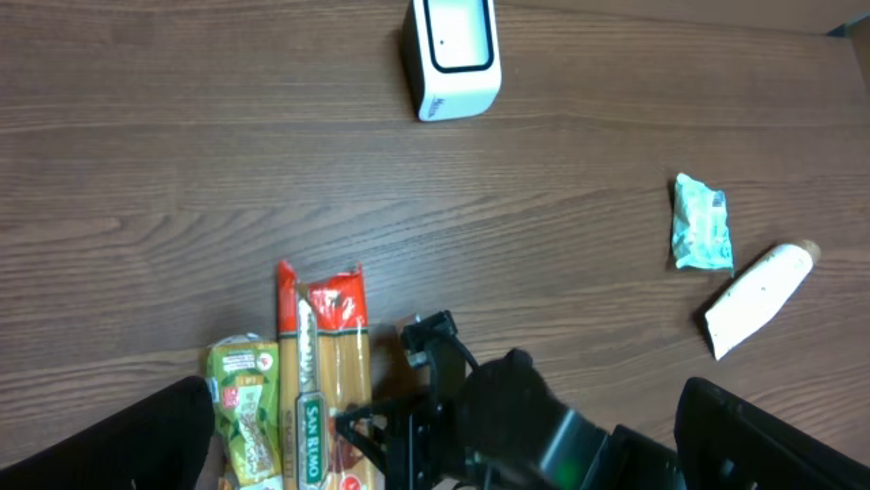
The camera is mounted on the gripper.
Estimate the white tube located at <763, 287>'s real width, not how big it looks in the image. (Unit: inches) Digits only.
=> 2.5
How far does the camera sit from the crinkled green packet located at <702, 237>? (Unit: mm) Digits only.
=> 562
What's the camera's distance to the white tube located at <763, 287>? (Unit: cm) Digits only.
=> 56.5
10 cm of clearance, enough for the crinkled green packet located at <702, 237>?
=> Yes.
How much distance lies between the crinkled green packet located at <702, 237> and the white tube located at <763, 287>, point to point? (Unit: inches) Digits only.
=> 4.1
